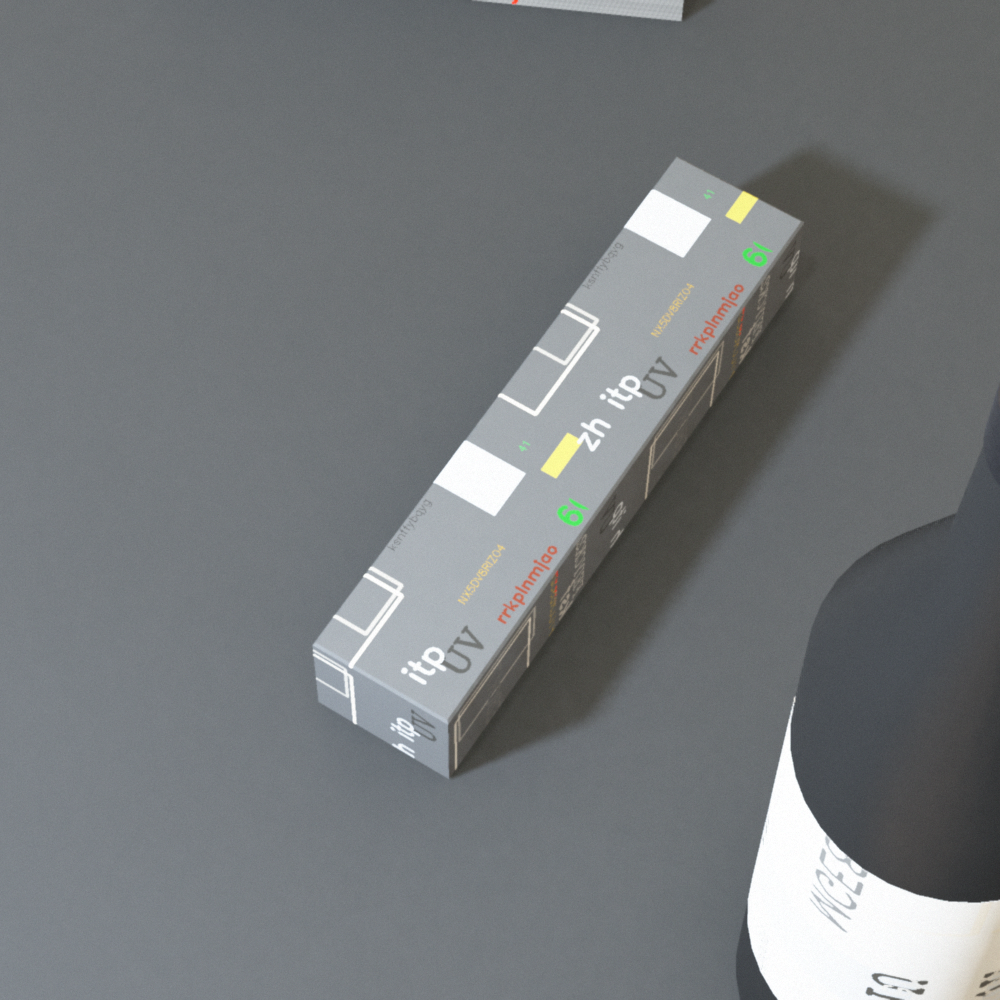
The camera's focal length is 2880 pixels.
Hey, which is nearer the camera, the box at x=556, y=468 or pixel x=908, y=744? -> The nearer one is pixel x=908, y=744.
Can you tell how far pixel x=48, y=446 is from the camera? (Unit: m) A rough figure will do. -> 0.86 m, roughly.
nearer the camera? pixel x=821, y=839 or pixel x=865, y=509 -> I'd say pixel x=821, y=839.
